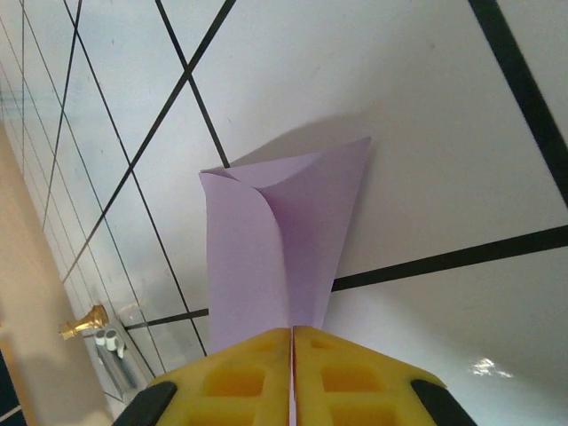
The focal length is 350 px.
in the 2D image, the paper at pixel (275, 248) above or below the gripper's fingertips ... above
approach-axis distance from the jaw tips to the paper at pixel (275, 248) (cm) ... 4.7
